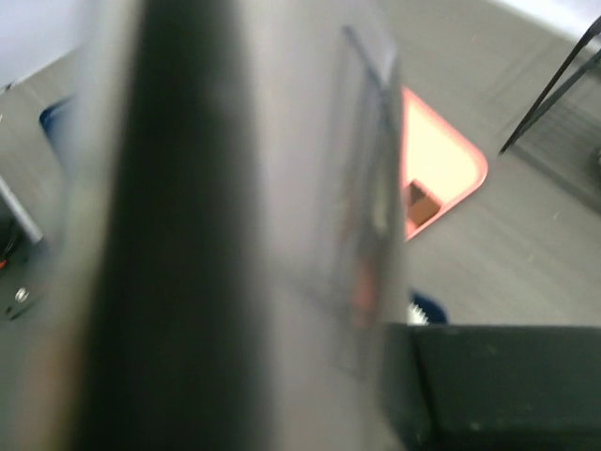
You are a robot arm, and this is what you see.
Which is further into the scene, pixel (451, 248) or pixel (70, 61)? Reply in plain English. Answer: From the camera's viewpoint, the farther of pixel (451, 248) and pixel (70, 61) is pixel (70, 61).
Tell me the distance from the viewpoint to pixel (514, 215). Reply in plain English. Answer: The picture puts pixel (514, 215) at a depth of 40.9 cm.
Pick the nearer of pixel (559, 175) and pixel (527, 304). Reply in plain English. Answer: Pixel (559, 175) and pixel (527, 304) differ in depth, and the closer of them is pixel (527, 304).
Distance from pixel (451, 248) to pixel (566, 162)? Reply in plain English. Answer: The segment joining pixel (566, 162) and pixel (451, 248) has a length of 18.4 cm.
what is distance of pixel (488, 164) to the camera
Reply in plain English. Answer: The depth at pixel (488, 164) is 43.8 cm.
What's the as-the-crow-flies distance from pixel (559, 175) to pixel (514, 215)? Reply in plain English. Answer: The distance from pixel (559, 175) to pixel (514, 215) is 8.0 cm.
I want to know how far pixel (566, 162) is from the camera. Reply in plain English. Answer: Measured from the camera, pixel (566, 162) is 43.1 cm away.
